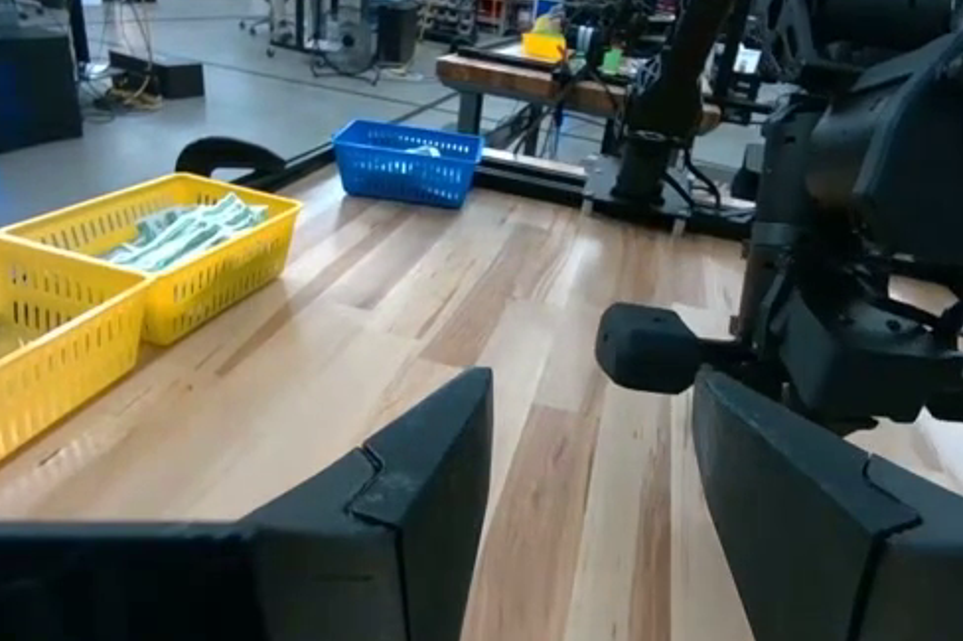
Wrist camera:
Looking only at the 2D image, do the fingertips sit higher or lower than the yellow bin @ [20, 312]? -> lower
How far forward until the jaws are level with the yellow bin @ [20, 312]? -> ~253 mm
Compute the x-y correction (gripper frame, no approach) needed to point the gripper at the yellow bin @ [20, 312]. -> left: 319 mm, then down: 80 mm
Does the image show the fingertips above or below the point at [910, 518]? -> above
